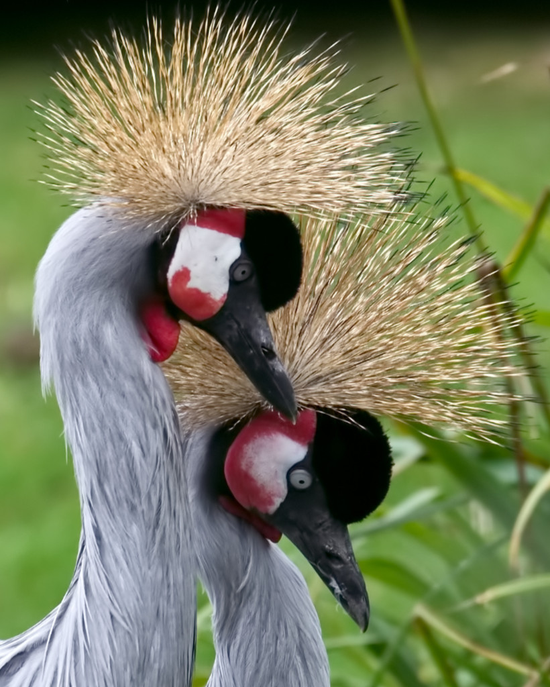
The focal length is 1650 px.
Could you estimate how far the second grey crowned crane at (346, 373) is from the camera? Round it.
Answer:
Roughly 69 cm.
